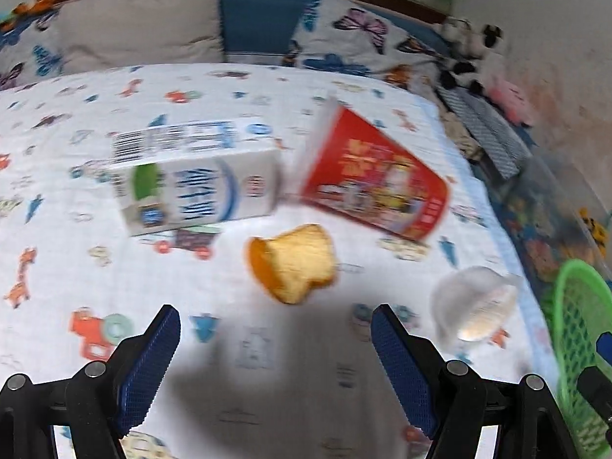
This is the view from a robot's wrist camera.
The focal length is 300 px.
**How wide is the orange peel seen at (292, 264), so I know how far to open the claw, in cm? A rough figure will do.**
5 cm

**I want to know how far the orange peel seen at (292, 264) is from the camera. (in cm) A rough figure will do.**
19 cm

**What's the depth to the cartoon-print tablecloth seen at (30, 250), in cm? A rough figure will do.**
18 cm

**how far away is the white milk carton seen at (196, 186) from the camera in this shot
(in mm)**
186 mm

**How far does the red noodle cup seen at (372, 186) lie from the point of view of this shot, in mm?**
191 mm

